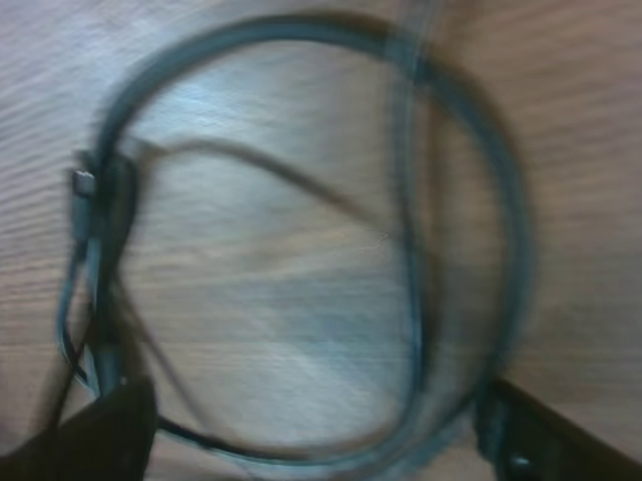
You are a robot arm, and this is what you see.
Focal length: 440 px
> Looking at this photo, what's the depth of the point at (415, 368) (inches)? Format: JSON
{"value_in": 4.1}
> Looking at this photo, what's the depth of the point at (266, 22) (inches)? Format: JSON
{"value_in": 3.3}
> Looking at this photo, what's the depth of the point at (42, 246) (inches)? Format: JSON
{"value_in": 5.4}
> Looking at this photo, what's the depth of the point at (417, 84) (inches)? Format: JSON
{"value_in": 3.1}
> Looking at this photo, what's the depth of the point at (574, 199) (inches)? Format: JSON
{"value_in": 3.1}
